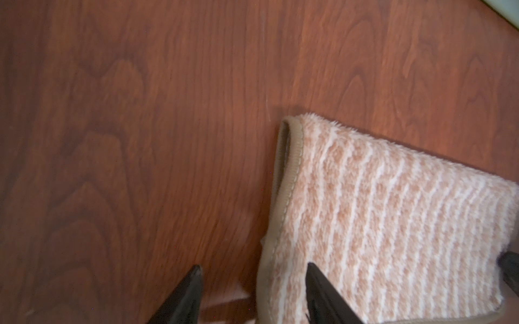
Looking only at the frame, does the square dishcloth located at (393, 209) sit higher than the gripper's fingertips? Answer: yes
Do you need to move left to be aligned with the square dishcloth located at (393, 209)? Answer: no
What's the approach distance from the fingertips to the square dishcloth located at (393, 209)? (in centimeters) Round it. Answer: 3cm
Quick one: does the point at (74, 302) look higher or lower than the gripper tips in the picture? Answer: lower
